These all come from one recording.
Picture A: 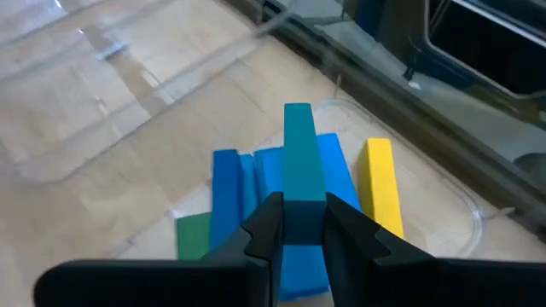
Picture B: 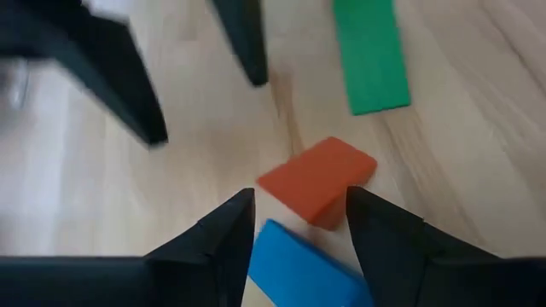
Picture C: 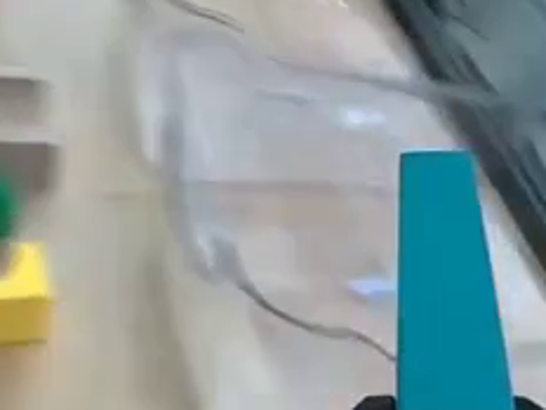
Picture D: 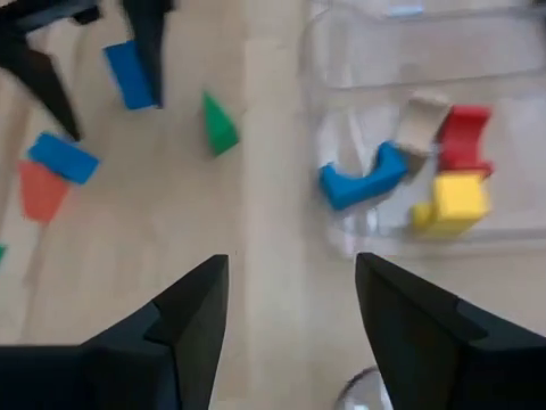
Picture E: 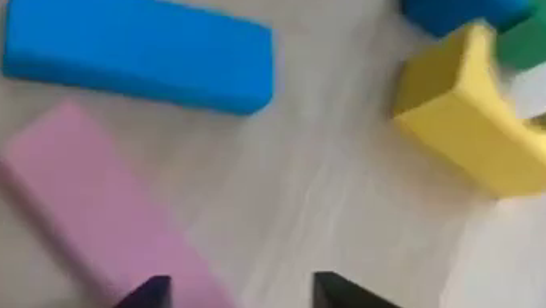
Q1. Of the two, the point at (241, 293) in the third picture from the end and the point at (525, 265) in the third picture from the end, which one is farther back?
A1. the point at (525, 265) in the third picture from the end

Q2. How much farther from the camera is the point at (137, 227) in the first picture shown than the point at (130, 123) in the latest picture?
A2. 1.4 inches

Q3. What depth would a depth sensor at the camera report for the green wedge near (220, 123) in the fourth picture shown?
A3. 12.9 inches

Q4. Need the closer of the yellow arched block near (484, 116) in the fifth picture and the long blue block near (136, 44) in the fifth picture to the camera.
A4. the long blue block

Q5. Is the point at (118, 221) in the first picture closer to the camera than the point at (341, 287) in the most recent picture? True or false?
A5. false

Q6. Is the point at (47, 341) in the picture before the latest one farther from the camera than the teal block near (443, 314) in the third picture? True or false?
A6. true

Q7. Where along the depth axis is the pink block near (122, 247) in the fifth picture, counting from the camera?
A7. 5.2 inches

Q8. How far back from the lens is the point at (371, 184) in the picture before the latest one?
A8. 11.6 inches

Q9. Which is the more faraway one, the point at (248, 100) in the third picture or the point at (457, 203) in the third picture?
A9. the point at (248, 100) in the third picture

